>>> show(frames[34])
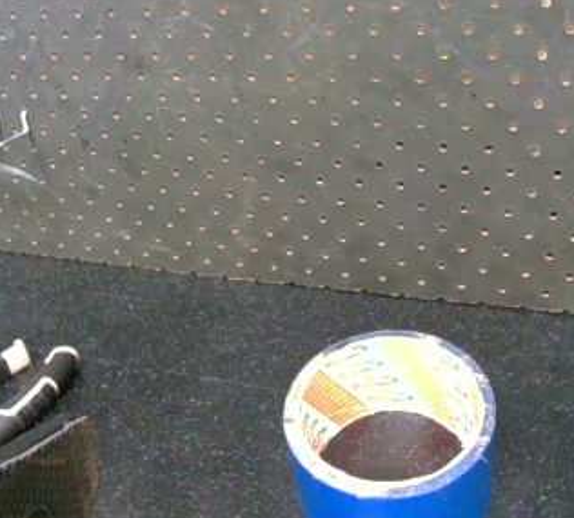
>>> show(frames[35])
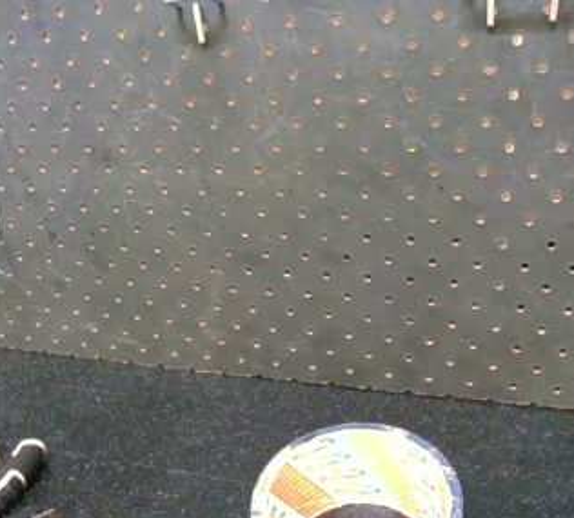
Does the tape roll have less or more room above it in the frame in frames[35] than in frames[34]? more
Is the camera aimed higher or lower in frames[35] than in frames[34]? higher
